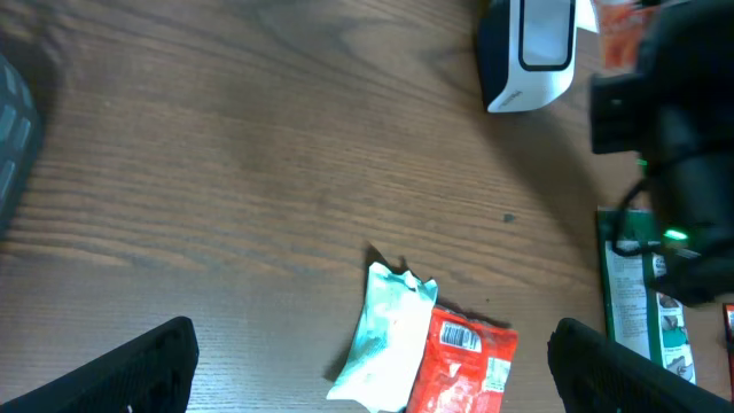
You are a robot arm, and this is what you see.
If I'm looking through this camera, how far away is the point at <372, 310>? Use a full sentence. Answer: Measured from the camera, the point at <372, 310> is 34.9 cm away.
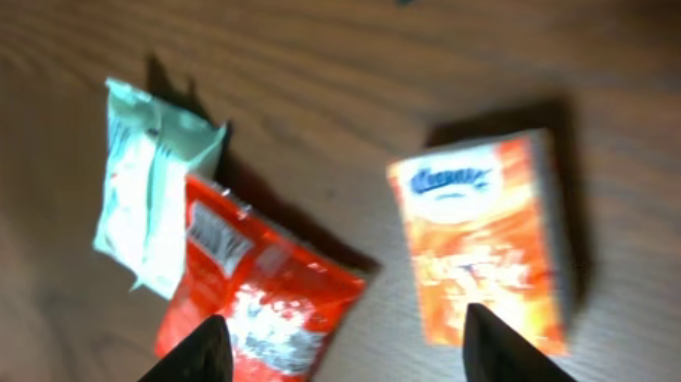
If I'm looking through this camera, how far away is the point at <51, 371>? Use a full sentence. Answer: Measured from the camera, the point at <51, 371> is 45.5 cm away.
